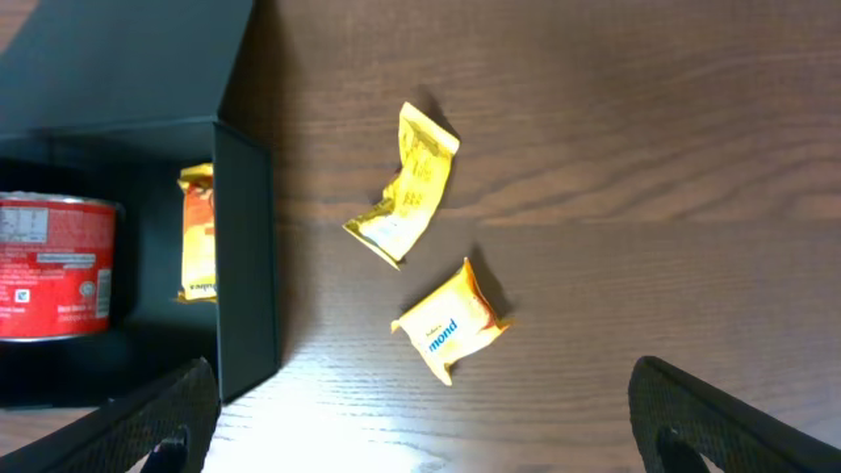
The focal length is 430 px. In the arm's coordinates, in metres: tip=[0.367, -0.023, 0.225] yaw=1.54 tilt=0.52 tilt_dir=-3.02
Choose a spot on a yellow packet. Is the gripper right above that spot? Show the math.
Yellow packet: at (389, 227)
Going straight down, the gripper lands at: (444, 309)
Error right in the picture ~ -0.038 m
Error up in the picture ~ 0.057 m
Picture right, in the arm's axes = (cos(yaw), sin(yaw)) = (cos(1.54), sin(1.54)) = (0.031, 1.000)
Picture up, in the arm's axes = (-sin(yaw), cos(yaw)) = (-1.000, 0.031)
Move = error right * picture right + error up * picture up = -0.038 * (0.031, 1.000) + 0.057 * (-1.000, 0.031) = (-0.058, -0.036) m
New position = tip + move = (0.367, -0.023) + (-0.058, -0.036) = (0.309, -0.059) m
Length of the move = sqrt((-0.058)**2 + (-0.036)**2) = 0.068 m
Lined up (within 0.02 m)? 0.068 >= 0.02, so no
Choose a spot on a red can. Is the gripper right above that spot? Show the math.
Red can: at (57, 227)
Going straight down, the gripper lands at: (444, 309)
Error right in the picture ~ -0.262 m
Error up in the picture ~ 0.055 m
Picture right, in the arm's axes = (cos(yaw), sin(yaw)) = (cos(1.54), sin(1.54)) = (0.031, 1.000)
Picture up, in the arm's axes = (-sin(yaw), cos(yaw)) = (-1.000, 0.031)
Move = error right * picture right + error up * picture up = -0.262 * (0.031, 1.000) + 0.055 * (-1.000, 0.031) = (-0.063, -0.260) m
New position = tip + move = (0.367, -0.023) + (-0.063, -0.260) = (0.304, -0.283) m
Length of the move = sqrt((-0.063)**2 + (-0.260)**2) = 0.268 m
Lined up (within 0.02 m)? 0.268 >= 0.02, so no
